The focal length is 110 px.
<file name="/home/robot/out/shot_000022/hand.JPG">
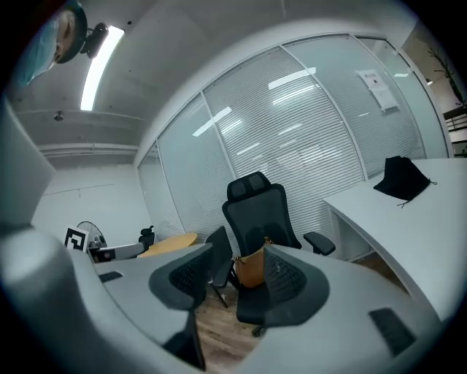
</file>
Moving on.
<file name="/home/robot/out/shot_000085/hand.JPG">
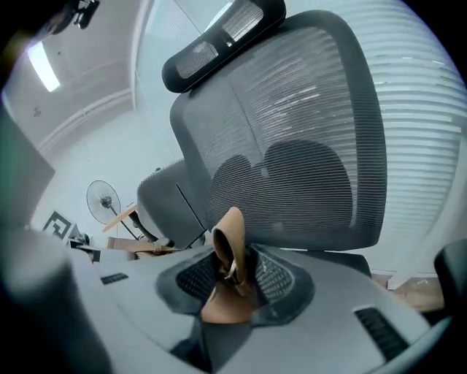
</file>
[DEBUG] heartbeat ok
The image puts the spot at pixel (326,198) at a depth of 0.157 m.
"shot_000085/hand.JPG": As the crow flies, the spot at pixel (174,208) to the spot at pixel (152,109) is 1.255 m.
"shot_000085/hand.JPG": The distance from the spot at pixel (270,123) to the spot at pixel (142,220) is 0.598 m.
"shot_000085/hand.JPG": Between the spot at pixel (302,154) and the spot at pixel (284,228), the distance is 0.149 m.
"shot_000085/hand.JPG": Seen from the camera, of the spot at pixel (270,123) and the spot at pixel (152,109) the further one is the spot at pixel (152,109).
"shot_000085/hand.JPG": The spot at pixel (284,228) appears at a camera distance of 0.211 m.
